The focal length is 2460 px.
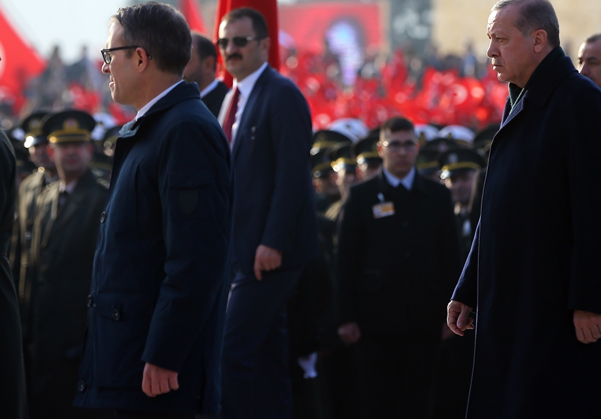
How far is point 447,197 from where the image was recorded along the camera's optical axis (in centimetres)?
1533

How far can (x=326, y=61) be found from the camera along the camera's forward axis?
3996 centimetres

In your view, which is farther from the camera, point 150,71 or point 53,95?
point 53,95

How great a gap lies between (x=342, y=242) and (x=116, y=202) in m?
7.63

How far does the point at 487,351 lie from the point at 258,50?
12.8ft

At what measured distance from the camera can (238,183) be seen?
1133 centimetres

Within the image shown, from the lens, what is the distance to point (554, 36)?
27.3ft

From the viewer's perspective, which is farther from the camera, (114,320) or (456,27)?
(456,27)

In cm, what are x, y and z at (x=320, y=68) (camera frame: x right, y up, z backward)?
(28, 197, -3448)

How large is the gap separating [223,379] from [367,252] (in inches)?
183

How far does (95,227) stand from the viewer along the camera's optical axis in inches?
629

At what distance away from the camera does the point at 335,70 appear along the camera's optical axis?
40677mm

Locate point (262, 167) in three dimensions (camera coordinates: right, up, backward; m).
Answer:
(-0.17, 0.19, -11.25)

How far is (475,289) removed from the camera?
8.70 m

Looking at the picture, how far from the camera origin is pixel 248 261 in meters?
11.0

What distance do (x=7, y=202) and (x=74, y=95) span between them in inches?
1197

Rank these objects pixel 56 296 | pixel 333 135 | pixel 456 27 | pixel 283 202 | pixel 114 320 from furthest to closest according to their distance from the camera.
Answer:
pixel 456 27 > pixel 333 135 > pixel 56 296 > pixel 283 202 > pixel 114 320

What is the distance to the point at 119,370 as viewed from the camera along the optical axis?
294 inches

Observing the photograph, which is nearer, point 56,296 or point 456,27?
point 56,296

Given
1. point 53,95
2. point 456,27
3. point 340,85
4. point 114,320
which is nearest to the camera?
point 114,320

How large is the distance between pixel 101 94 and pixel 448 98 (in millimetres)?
20949

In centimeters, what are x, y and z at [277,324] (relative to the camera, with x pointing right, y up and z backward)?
(-10, -53, -1126)

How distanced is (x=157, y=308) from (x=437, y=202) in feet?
26.2
